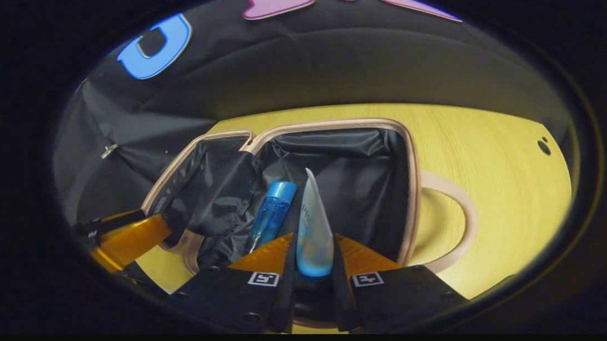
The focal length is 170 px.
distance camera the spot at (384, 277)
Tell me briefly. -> From the viewpoint of this photo, the spot at (384, 277) is 2.3 in away.
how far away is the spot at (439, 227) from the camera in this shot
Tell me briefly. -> The spot at (439, 227) lies at roughly 5.3 in from the camera.
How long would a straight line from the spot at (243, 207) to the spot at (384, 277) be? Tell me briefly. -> Taking depth into account, the spot at (243, 207) and the spot at (384, 277) are 8.7 in apart.
